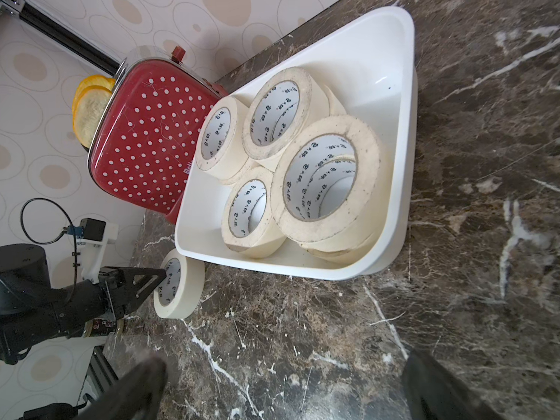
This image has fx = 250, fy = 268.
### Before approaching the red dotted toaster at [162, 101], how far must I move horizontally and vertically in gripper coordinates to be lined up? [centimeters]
20.7 cm to the left, then 7.0 cm up

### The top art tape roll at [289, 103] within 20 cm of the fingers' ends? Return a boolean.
False

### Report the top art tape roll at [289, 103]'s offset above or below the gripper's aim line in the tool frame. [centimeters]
7.1 cm up

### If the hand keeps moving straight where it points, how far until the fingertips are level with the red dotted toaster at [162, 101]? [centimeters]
38.4 cm

